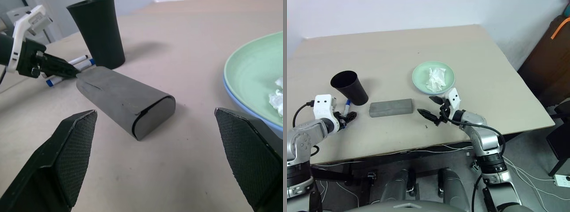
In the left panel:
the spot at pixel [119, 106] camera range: 20cm.
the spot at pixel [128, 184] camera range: 15cm.
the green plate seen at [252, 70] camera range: 22cm.
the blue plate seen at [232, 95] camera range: 17cm.
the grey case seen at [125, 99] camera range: 20cm.
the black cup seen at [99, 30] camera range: 29cm.
